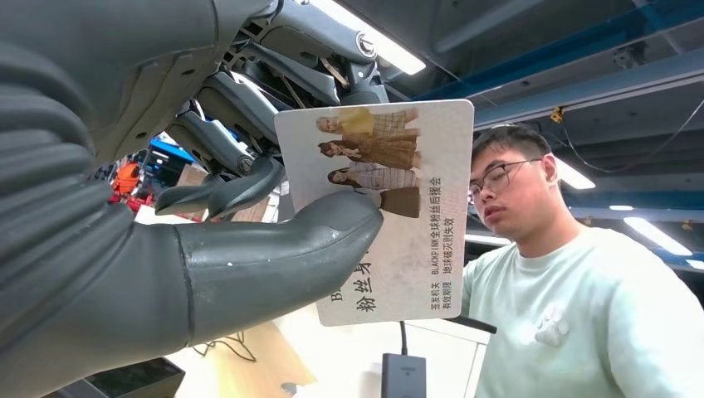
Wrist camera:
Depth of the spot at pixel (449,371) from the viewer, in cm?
That's 47.3 cm.

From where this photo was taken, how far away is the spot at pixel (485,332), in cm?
I'd say 49.7 cm.

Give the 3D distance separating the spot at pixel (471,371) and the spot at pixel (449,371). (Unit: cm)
Approximately 3.6 cm.

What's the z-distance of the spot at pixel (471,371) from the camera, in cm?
The camera is 48.4 cm from the spot at pixel (471,371).

